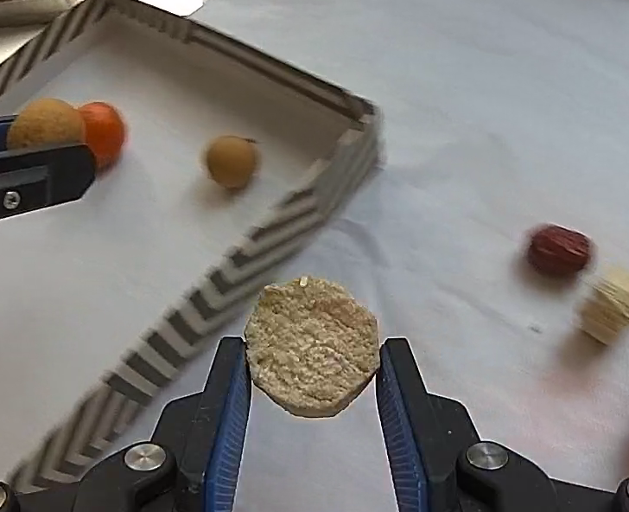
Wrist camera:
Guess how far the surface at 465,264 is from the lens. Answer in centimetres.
20.8 cm.
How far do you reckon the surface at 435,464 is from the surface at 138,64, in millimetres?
294 mm.
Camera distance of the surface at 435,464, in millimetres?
76 mm.
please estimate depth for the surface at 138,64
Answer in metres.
0.297 m.
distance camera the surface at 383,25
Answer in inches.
11.3 in.
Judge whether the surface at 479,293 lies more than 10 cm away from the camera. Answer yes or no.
Yes.
